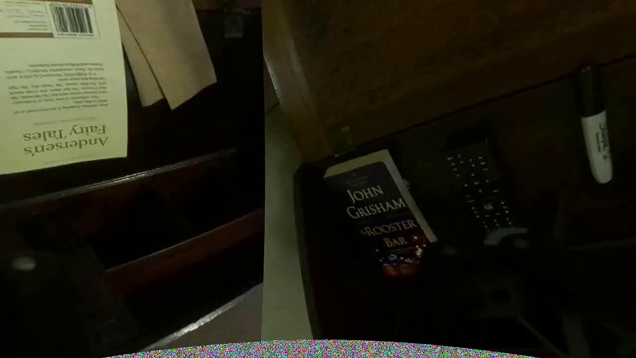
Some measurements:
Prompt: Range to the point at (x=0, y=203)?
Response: 34.6 cm

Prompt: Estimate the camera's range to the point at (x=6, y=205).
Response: 34.8 cm

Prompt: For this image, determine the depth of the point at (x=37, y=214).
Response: 35.4 cm

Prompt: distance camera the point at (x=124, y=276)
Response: 37.4 cm

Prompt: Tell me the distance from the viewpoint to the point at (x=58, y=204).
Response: 35.8 cm

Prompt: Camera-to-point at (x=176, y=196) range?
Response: 38.4 cm

